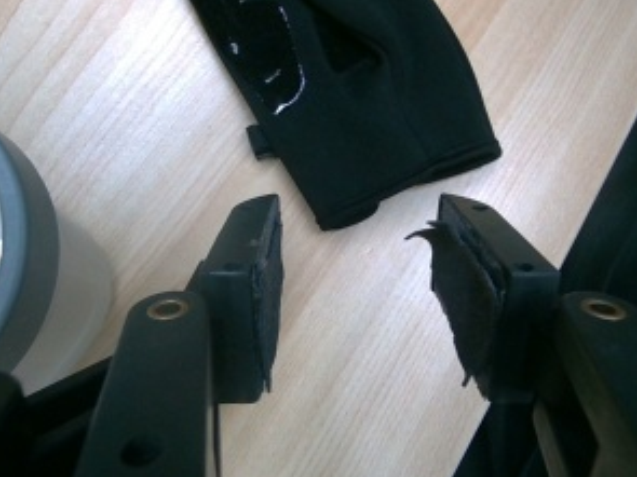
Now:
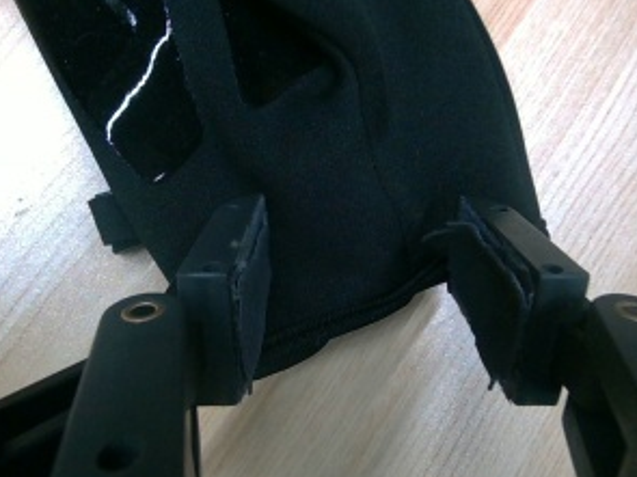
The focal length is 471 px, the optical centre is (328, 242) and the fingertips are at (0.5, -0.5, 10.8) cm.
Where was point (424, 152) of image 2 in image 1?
[432, 103]
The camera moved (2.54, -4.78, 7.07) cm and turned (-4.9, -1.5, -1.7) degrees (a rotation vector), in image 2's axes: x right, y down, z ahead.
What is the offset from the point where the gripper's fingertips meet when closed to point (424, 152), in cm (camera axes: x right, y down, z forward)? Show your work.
Same point in image 1: (432, 103)
Lens distortion: small
Corrected for the turn = (432, 103) rotated by (4.9, 1.5, 1.7) degrees = (453, 60)
Shift in y = 60 - 152 = -92 px
Pixels from centre = 60 - 242 = -182 px
Depth = (focal length * move down - pixels from centre * move ahead) / shift = (471 * (-4.78) - (-182) * 7.07) / (-92) = (-2251.38 - (-1286.74)) / (-92) = -964.64 / (-92) = 10.5 cm
Right of the camera = (x - centre x) * depth / focal length = (424 - 328) * 10.5 / 471 = 2.1 cm
Down from the camera = (y - centre y) * depth / focal length = (152 - 242) * 10.5 / 471 = -2.0 cm
From the fingertips = (right, down, depth) - fingertips = (2.1, -2.0, 10.5) - (0.5, -0.5, 10.8) = (1.6, -1.5, -0.3) cm
Between the fingers? maybe
